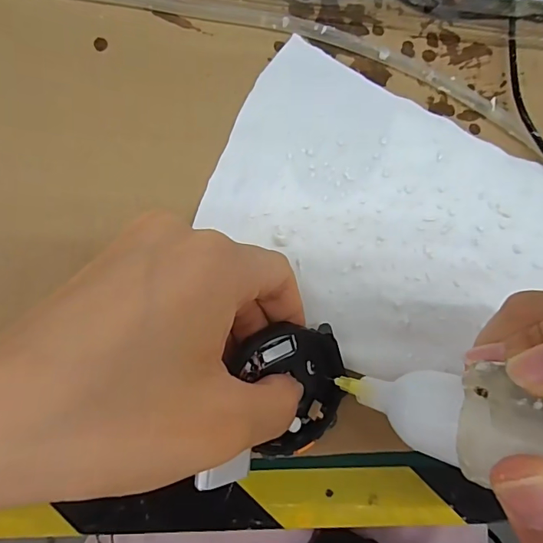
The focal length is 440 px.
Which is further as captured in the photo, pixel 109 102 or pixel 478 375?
pixel 109 102

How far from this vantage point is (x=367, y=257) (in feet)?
0.639

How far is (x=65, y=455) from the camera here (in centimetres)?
10.3

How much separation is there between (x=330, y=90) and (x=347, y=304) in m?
0.097

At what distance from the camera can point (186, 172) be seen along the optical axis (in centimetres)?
18.6

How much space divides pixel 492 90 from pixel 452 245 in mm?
84

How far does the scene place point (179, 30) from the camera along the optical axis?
0.623 feet

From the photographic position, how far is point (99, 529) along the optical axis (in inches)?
6.72

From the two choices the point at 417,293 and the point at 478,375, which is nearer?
the point at 478,375

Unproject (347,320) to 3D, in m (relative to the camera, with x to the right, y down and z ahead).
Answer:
(0.032, 0.020, 0.190)

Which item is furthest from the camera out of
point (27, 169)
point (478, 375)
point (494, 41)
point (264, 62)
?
point (494, 41)

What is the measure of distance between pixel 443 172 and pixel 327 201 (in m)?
0.057

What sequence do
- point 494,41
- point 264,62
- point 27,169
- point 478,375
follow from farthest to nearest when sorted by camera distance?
point 494,41 > point 264,62 > point 27,169 > point 478,375

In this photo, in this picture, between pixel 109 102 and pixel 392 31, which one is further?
pixel 392 31

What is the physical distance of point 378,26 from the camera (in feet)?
0.684

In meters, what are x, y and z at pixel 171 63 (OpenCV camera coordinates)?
(-0.045, -0.093, 0.189)

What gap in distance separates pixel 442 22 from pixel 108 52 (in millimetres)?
160

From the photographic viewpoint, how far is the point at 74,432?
0.340 ft

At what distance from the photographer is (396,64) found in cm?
20.7

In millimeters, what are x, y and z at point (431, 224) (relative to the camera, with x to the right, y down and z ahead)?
(72, -22, 202)

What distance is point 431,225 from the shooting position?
0.661 ft

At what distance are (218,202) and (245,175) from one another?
0.017 m

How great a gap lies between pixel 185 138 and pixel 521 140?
15.9 cm
